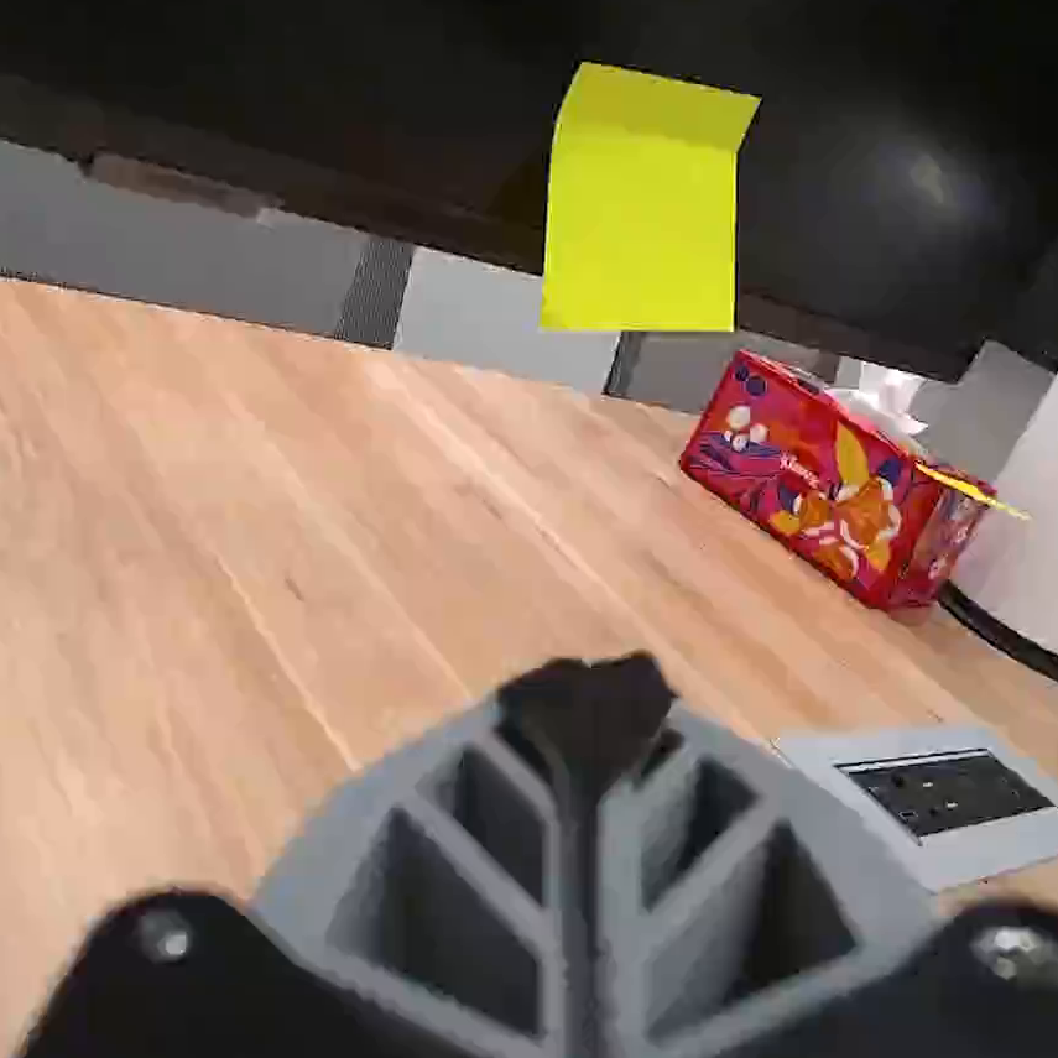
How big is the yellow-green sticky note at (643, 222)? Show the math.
Physical span ~ 7.6 cm
Edge pixels: (631, 328), (661, 77)
Span in pixels = sqrt((661 - 631)**2 + (328 - 77)**2) = 253 px
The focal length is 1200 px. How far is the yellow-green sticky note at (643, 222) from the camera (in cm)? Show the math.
Distance from the camera = focal length * physical span / span in pixels = 1200 * 7.6 / 253 = 36.0 cm
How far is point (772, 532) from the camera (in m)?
1.01
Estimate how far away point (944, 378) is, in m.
0.50
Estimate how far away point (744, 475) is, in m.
1.03
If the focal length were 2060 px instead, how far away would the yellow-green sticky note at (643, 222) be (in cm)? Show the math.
Distance from the camera = focal length * physical span / span in pixels = 2060 * 7.6 / 253 = 61.9 cm
